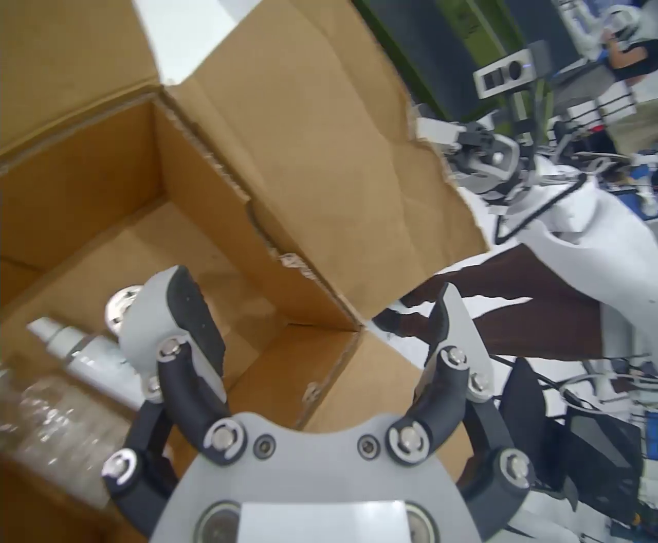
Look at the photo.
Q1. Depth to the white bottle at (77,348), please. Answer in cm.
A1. around 21.1 centimetres

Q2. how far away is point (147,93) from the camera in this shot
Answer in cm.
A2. around 16.3 centimetres

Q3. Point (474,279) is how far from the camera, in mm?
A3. around 882 millimetres

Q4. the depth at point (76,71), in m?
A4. around 0.134 metres

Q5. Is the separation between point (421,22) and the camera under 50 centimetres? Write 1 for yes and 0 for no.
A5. 0

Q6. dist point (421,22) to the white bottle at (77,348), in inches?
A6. around 53.9 inches

